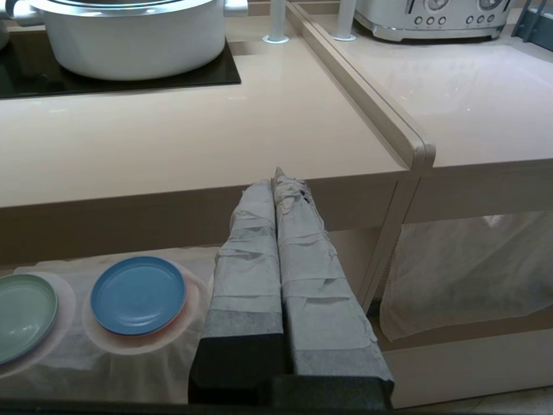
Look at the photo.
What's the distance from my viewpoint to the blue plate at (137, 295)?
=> 29.5 inches.
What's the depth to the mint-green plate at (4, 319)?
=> 27.0 inches.
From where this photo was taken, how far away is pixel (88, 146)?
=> 17.5 inches.
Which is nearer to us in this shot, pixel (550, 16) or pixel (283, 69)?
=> Pixel (283, 69).
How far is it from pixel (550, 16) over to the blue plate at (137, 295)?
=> 39.5 inches.
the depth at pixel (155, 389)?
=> 26.9 inches.
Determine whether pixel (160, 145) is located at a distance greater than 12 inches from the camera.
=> Yes.
